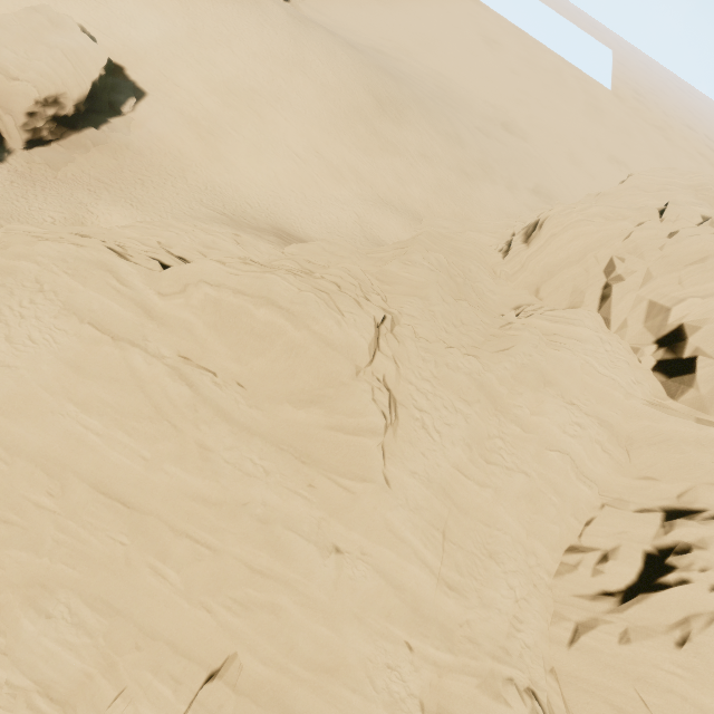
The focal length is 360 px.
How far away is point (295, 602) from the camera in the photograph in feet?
32.9

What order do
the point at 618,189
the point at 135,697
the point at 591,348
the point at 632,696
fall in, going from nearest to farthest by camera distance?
the point at 632,696, the point at 135,697, the point at 591,348, the point at 618,189

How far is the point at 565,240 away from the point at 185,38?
40.2 m

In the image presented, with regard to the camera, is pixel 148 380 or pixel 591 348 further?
pixel 591 348

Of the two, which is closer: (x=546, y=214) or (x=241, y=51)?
(x=546, y=214)

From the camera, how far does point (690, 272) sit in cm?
1580

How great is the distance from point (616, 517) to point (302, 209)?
32.7 m

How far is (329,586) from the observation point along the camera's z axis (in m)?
9.91

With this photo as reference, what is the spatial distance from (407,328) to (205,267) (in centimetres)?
823

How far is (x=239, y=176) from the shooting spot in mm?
33000

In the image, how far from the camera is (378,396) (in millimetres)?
11586

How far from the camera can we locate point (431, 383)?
1419 cm

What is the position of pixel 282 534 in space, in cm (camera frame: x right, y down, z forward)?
(-220, 528, 1060)

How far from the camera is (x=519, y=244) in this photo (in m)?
25.5

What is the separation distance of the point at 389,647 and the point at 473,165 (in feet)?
194

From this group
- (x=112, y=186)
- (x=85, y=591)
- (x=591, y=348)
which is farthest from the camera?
(x=112, y=186)

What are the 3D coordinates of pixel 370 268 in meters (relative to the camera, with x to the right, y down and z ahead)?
(0.76, -4.86, 19.56)

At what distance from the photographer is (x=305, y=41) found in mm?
42656

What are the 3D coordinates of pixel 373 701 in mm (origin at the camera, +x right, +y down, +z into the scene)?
(441, 9385, 9734)

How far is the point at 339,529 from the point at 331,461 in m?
2.04

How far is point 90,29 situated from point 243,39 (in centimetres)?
1382

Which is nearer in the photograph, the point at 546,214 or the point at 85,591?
the point at 85,591

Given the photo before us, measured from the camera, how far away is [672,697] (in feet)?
33.5
